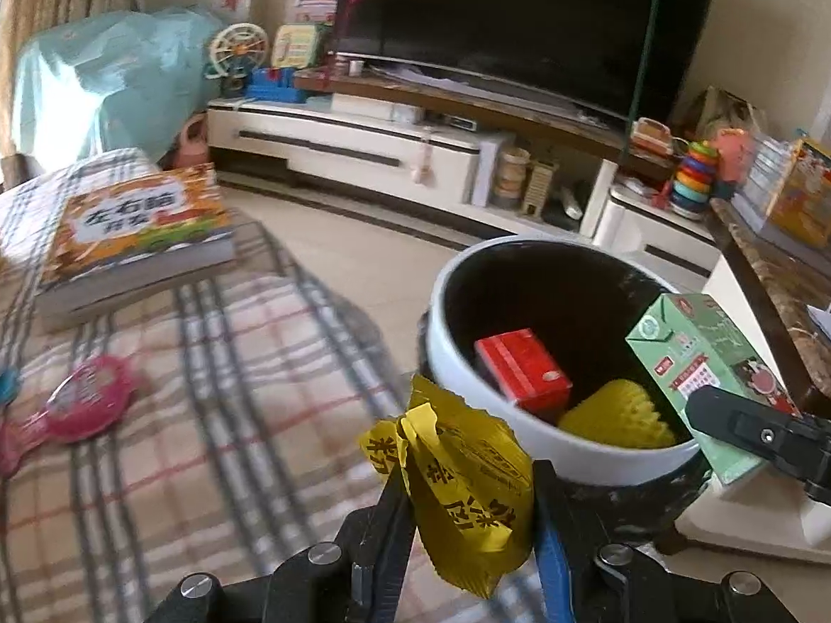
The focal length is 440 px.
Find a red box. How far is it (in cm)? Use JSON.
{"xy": [526, 374], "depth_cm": 21.6}
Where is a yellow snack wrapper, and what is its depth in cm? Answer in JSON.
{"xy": [467, 473], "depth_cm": 9.6}
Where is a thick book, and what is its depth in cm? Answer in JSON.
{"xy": [128, 240], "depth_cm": 24.1}
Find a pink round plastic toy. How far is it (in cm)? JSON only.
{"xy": [93, 397], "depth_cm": 15.8}
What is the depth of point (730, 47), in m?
1.003
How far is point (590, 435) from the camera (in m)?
0.295
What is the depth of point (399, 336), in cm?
102.3
